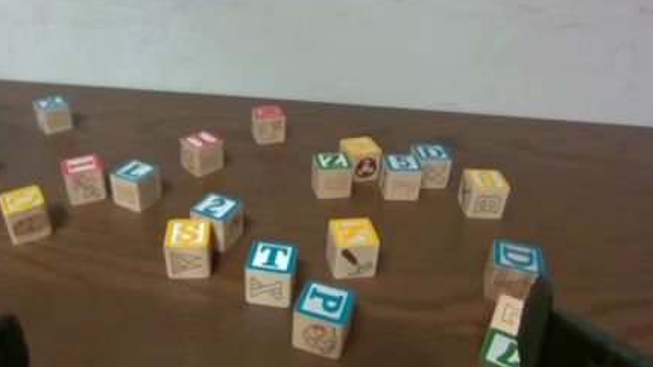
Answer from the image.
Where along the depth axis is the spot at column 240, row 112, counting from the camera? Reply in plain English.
576 millimetres from the camera.
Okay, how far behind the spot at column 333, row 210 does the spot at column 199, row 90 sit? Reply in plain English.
The spot at column 199, row 90 is farther by 190 millimetres.
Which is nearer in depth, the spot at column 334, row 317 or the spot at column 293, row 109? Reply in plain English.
The spot at column 334, row 317 is in front.
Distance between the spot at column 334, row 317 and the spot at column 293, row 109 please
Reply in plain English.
Roughly 356 millimetres in a straight line.
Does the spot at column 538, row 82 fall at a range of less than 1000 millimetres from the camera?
Yes.
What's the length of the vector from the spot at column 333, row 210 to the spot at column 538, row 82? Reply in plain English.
Approximately 321 millimetres.
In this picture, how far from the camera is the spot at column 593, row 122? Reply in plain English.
It's about 616 millimetres away.
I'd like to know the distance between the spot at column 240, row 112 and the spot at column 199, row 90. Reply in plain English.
~80 millimetres
